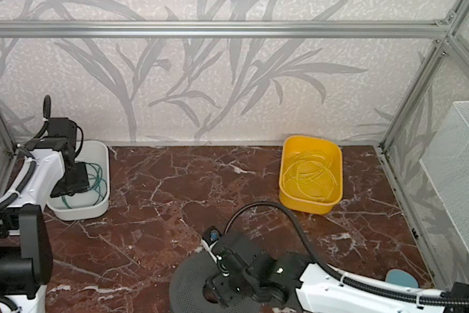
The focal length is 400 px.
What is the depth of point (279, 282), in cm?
58.6
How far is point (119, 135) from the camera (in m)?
1.259
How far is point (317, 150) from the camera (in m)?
1.175
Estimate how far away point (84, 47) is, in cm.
102.5
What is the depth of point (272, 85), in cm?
112.8
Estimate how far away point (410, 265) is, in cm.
97.6
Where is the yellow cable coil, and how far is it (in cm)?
(313, 174), 113.5 cm
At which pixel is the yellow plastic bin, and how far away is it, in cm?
(310, 178), 113.4 cm
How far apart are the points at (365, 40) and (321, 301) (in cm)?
75.5
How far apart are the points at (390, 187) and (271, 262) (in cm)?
67.2
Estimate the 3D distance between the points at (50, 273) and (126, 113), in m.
0.673
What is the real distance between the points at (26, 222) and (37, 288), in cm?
10.6
